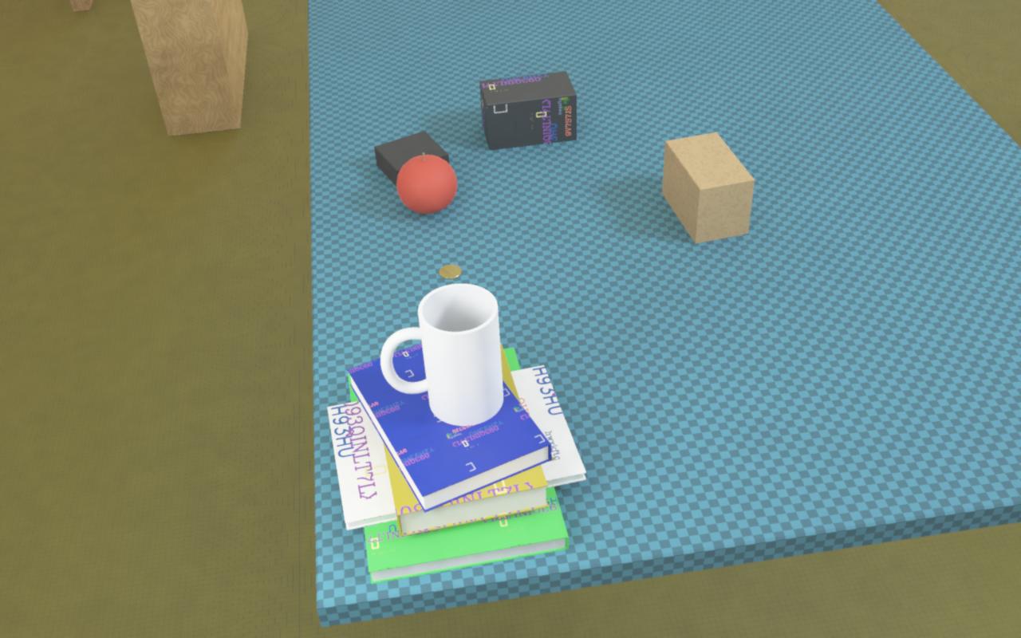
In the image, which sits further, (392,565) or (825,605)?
(825,605)

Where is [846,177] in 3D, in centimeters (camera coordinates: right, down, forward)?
(41.5, -17.5, 134.2)

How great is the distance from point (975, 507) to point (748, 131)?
2.121ft

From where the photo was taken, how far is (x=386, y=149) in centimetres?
138.1

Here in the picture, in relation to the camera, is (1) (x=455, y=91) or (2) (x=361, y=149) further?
(1) (x=455, y=91)

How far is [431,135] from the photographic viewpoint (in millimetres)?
1459

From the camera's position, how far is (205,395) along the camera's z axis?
2.317m

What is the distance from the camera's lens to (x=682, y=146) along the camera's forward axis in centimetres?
127.1

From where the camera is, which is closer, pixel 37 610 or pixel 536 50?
pixel 536 50

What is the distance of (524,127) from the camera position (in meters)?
1.410

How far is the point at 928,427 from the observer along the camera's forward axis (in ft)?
3.335

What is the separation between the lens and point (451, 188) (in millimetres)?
1289

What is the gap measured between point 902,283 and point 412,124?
0.677 metres

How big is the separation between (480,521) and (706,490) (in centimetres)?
20.5

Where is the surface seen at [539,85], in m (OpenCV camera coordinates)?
(0.038, -0.303, 1.413)

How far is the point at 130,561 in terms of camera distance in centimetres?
198.8

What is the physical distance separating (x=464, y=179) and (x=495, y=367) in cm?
50.8
